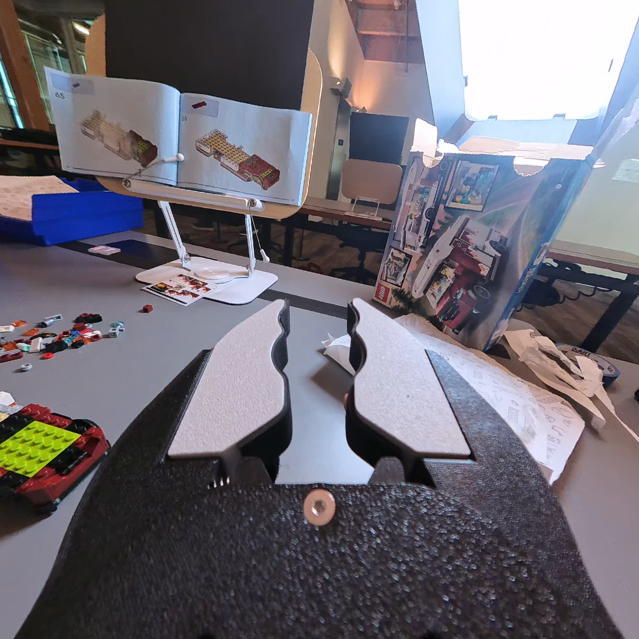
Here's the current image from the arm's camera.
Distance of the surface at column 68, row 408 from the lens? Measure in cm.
Looks like 23.8 centimetres.
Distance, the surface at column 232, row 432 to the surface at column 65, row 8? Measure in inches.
I'd say 257.0 inches.
